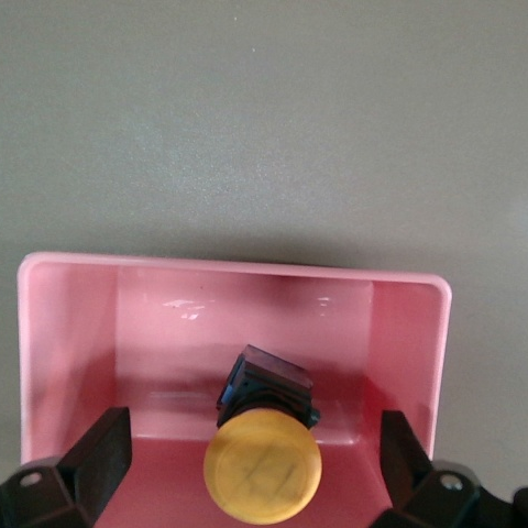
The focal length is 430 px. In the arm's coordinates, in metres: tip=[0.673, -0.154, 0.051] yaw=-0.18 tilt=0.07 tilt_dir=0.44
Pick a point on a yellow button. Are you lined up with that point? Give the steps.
Yellow button: at (264, 457)
Where the gripper would land: (259, 420)
Gap right in the image ≈ 0.002 m
Gap up in the image ≈ 0.000 m
Image right, in the arm's axes = (cos(yaw), sin(yaw)) = (cos(-0.18), sin(-0.18)) = (0.984, -0.179)
Image up, in the arm's axes = (-sin(yaw), cos(yaw)) = (0.179, 0.984)
Move = gap right × image right + gap up × image up = 0.002 × (0.984, -0.179) + 0.000 × (0.179, 0.984) = (0.002, 0.000) m
New position = tip + move = (0.673, -0.154) + (0.002, 0.000) = (0.675, -0.154) m
Distance to move = √(0.002² + 0.000²) = 0.002 m
Lined up (within 0.02 m)? 0.002 < 0.02, so yes
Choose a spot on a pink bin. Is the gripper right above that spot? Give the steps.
Pink bin: at (144, 334)
Where the gripper would land: (259, 420)
Gap right in the image ≈ -0.057 m
Gap up in the image ≈ 0.022 m
Image right, in the arm's axes = (cos(yaw), sin(yaw)) = (cos(-0.18), sin(-0.18)) = (0.984, -0.179)
Image up, in the arm's axes = (-sin(yaw), cos(yaw)) = (0.179, 0.984)
Move = gap right × image right + gap up × image up = -0.057 × (0.984, -0.179) + 0.022 × (0.179, 0.984) = (-0.052, 0.032) m
New position = tip + move = (0.673, -0.154) + (-0.052, 0.032) = (0.621, -0.122) m
Distance to move = √((-0.052)² + 0.032²) = 0.061 m
Lined up (within 0.02 m)? 0.061 ≥ 0.02, so no
